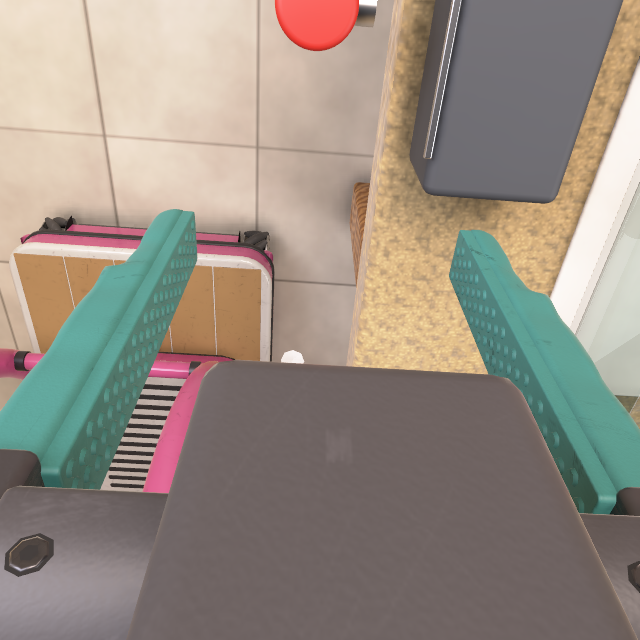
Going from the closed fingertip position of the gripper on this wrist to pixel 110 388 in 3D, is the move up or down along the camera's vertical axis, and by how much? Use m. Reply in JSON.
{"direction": "down", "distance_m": 0.036}

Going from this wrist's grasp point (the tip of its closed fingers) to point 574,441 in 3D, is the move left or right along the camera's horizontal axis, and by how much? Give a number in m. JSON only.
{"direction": "right", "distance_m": 0.042}

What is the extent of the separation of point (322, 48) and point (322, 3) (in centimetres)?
1.7

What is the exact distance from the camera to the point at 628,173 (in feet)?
1.039

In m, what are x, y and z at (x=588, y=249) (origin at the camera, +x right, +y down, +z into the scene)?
(0.175, -0.046, 0.345)

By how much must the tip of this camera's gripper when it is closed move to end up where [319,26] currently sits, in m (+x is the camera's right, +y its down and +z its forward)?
(-0.002, -0.102, 0.060)

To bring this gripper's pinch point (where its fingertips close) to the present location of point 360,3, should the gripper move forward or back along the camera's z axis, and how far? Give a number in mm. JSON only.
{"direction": "forward", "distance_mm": 64}

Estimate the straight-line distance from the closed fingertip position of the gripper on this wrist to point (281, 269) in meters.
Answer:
1.049

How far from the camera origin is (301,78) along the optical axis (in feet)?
3.227

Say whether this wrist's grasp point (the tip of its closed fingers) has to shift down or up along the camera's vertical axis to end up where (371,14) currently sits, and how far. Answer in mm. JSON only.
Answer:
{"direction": "up", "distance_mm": 111}

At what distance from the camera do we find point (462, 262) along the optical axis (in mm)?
156

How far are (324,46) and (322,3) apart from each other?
0.64 inches

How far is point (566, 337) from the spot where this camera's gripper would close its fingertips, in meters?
0.078

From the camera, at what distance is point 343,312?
1.273 metres

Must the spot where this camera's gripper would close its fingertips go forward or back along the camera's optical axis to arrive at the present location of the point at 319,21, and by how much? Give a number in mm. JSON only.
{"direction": "forward", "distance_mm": 59}

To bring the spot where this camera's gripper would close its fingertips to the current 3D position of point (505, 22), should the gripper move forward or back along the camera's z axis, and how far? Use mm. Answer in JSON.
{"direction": "forward", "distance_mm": 57}

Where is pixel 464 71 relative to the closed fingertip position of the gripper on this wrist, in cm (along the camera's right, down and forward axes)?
(6.2, -8.7, 6.8)

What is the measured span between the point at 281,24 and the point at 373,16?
4.1cm

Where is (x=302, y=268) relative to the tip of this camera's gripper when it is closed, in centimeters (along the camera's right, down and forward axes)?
(-4.2, -9.4, 104.0)

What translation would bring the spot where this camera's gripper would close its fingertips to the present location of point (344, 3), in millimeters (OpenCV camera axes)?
(8, -109, 55)
